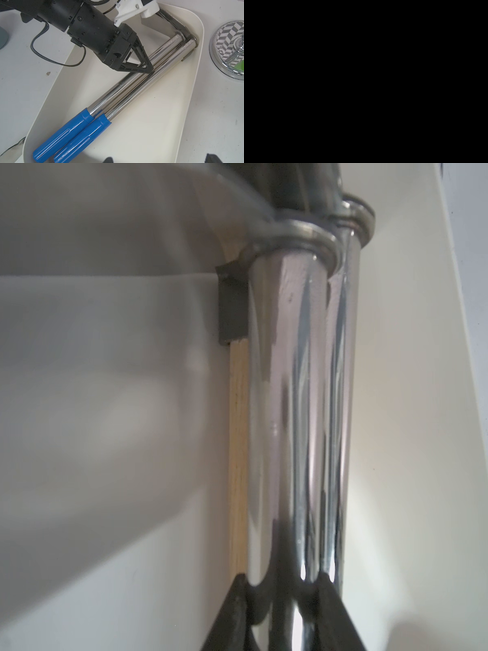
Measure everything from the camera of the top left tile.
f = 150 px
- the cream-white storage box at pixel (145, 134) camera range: 32 centimeters
